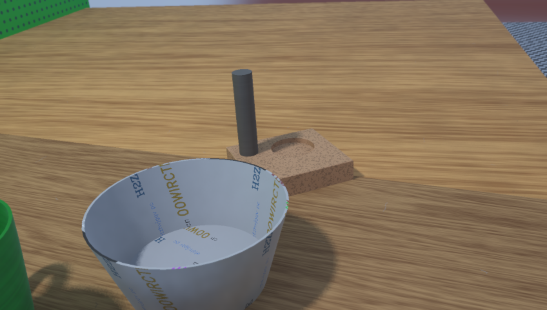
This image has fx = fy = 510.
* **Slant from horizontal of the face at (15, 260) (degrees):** 86
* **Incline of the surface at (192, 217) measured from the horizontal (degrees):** 73
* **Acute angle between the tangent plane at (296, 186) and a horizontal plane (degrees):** 90
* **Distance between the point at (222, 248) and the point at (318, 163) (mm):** 107
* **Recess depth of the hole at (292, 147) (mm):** 4
